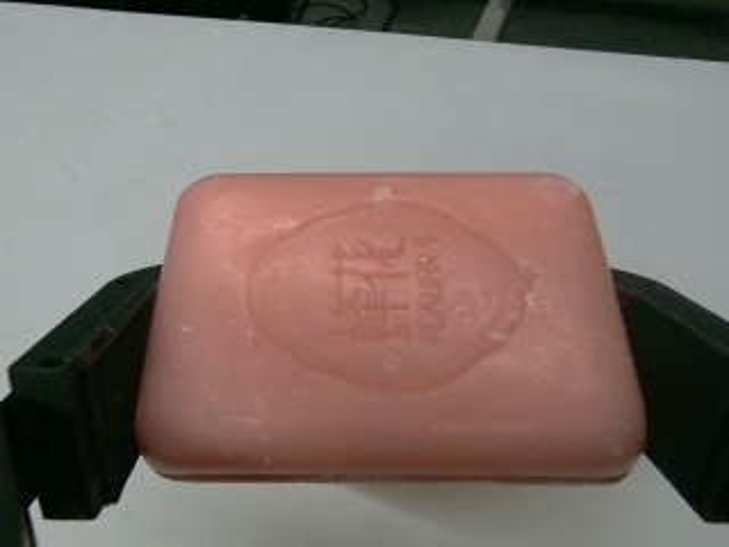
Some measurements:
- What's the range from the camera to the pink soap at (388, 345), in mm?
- Approx. 73 millimetres
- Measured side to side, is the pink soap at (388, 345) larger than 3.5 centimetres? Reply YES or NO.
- YES
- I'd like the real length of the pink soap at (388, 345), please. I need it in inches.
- Approx. 2.8 inches
